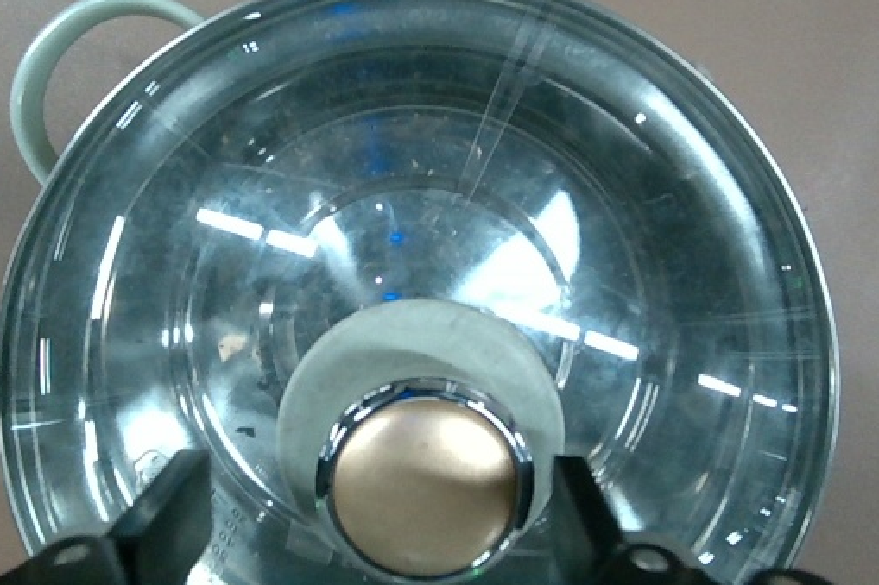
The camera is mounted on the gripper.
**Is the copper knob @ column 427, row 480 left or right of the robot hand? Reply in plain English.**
The side of the gripper that the copper knob @ column 427, row 480 is on is the right.

